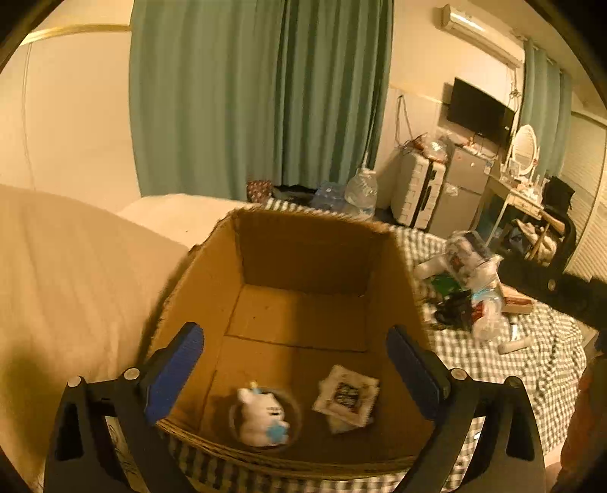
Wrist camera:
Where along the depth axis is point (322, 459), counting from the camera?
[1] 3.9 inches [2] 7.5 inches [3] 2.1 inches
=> 2
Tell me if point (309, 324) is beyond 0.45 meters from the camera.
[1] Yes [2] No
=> 2
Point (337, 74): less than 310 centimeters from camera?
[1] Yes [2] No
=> 1
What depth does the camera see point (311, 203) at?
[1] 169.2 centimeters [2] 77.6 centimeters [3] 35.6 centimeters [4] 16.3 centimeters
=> 1
